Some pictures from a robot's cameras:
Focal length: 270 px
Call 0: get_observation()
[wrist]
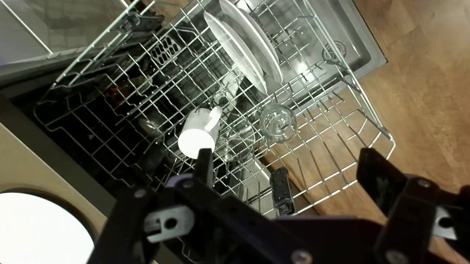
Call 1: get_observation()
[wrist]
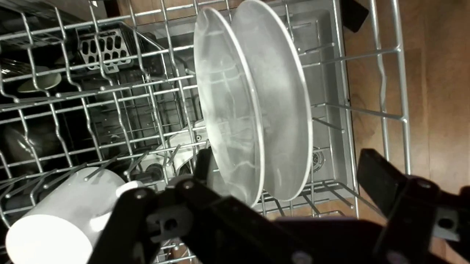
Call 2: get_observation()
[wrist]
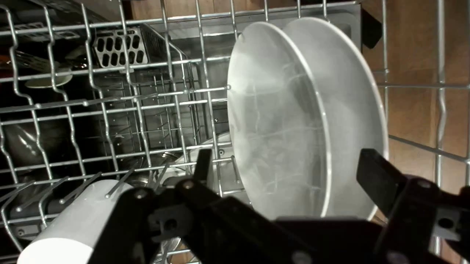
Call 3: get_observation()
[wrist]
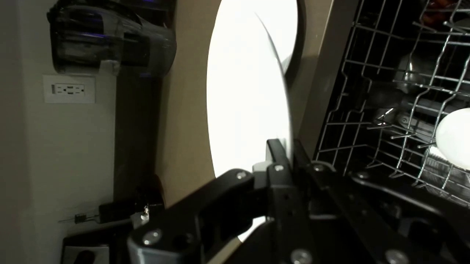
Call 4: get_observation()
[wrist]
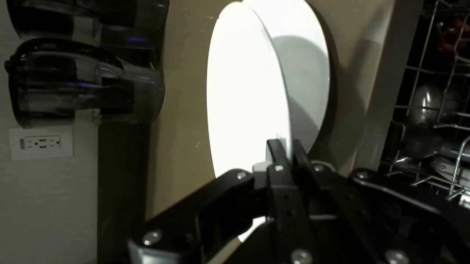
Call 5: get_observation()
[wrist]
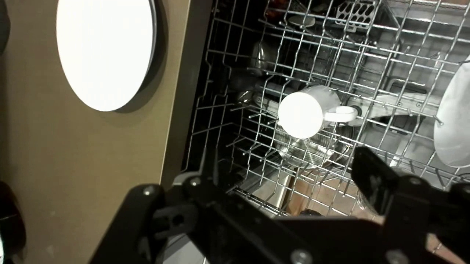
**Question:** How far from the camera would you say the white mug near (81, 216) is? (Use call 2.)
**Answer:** About 0.243 meters.

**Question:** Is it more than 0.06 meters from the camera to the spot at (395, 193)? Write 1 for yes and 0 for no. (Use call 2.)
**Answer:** 1

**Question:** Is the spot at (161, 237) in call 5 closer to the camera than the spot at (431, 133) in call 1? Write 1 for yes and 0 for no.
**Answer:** 1

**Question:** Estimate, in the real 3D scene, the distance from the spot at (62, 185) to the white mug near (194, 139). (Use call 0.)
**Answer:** About 0.251 meters.

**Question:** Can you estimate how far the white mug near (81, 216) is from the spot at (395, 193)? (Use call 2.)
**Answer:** About 0.248 meters.

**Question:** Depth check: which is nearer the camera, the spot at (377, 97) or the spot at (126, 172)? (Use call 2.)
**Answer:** The spot at (377, 97).

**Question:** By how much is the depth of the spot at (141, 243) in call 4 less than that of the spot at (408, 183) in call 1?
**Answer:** 0.034 meters.

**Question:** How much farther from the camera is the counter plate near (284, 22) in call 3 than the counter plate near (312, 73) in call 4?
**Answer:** 0.094 meters.

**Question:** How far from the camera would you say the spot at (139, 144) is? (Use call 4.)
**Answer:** About 0.750 meters.

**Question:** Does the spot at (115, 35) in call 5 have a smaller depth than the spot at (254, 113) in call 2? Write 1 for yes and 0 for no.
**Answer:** 0

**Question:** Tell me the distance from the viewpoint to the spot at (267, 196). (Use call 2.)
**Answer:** About 0.290 meters.

